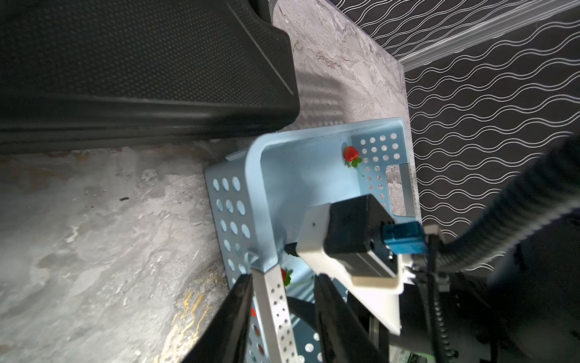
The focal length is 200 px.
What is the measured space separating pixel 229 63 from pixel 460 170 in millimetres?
776

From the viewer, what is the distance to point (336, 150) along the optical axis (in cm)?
30.9

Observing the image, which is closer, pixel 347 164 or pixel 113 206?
pixel 113 206

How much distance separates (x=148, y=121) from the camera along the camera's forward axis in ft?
0.31

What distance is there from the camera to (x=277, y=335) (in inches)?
5.04

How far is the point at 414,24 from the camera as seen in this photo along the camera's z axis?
0.51m

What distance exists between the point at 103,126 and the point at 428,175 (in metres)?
0.83

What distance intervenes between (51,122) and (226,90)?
0.07 m

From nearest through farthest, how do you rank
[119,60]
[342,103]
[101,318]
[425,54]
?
[119,60]
[101,318]
[342,103]
[425,54]

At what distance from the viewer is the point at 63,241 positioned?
0.11 m

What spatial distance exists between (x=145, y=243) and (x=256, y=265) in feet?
0.26

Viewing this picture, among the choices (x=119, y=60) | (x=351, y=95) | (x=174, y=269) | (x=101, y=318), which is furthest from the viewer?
(x=351, y=95)

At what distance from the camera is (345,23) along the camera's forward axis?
0.39 meters

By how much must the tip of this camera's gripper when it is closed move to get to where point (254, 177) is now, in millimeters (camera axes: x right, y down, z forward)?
(-19, -49, 22)

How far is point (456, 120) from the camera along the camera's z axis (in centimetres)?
63.3

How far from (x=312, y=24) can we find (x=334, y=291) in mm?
344

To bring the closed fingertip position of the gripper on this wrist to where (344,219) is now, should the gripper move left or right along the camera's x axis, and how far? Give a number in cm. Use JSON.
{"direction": "right", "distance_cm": 3.3}

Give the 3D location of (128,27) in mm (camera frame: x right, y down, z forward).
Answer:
(-68, -59, 87)

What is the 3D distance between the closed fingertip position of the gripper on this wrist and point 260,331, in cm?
6.9

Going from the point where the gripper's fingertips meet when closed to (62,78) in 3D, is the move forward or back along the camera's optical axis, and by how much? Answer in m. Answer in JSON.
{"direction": "back", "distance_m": 0.024}

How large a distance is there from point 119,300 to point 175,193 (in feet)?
0.23

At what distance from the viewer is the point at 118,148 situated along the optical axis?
0.430 ft

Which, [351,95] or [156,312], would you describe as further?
[351,95]

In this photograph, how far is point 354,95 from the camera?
1.287 ft

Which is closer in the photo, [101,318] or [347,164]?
[101,318]

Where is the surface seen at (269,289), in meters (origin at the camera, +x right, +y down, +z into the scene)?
(-0.010, 0.065, 0.123)

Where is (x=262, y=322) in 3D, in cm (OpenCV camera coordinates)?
(-1.6, 9.0, 13.3)
